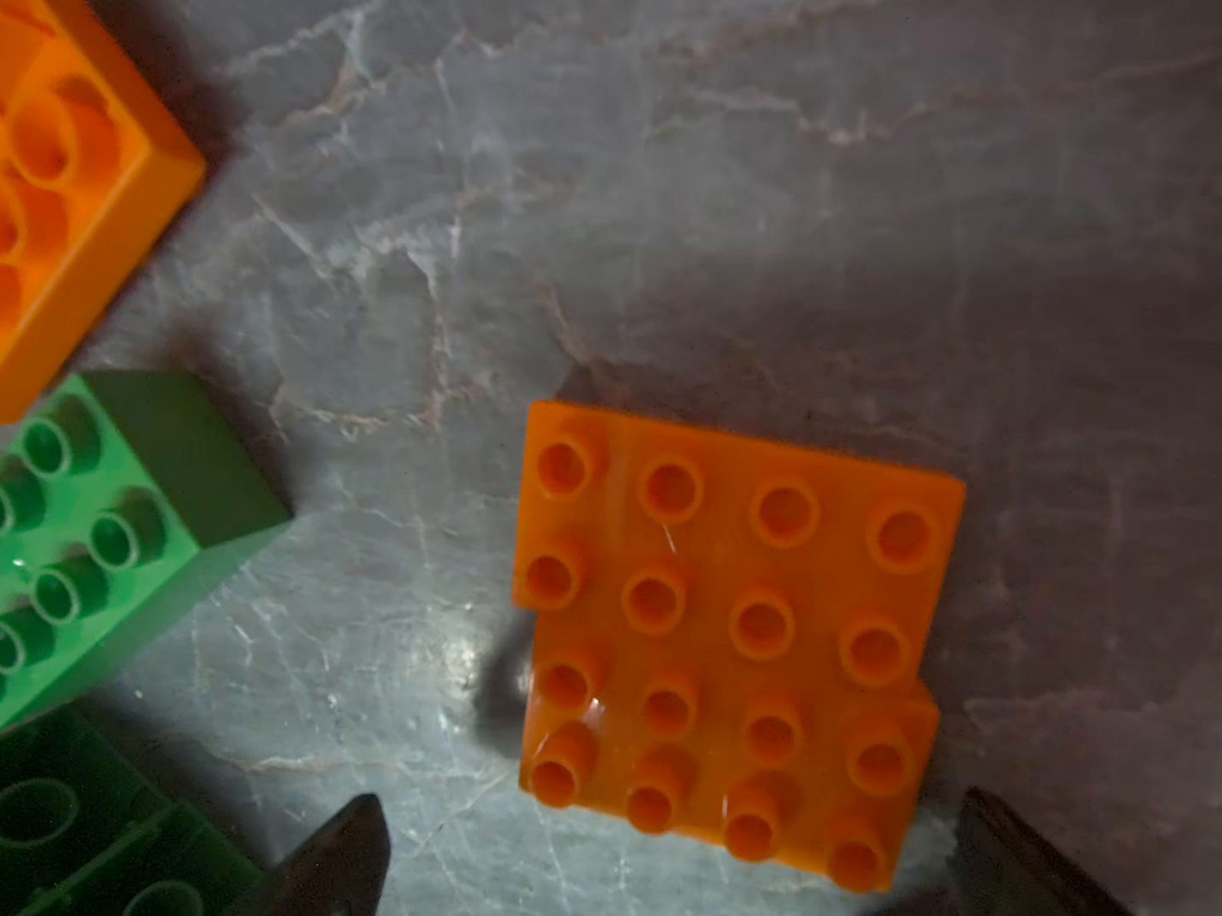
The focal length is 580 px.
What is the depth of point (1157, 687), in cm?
9.0
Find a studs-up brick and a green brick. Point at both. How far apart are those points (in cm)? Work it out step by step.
Studs-up brick: at (727, 568), depth ≈ 8.6 cm
Green brick: at (125, 507), depth ≈ 8.9 cm
Offset in the image plane ≈ 9.2 cm
Depth offset = 8.9 − 8.6 = 0.3 cm
Total distance = √(offset in the image plane² + depth offset²) = √(9.2² + 0.3²) = 9.2 cm
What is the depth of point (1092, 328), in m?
0.082
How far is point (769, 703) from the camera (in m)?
0.088
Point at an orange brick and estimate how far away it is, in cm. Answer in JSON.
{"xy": [45, 166], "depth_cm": 9.2}
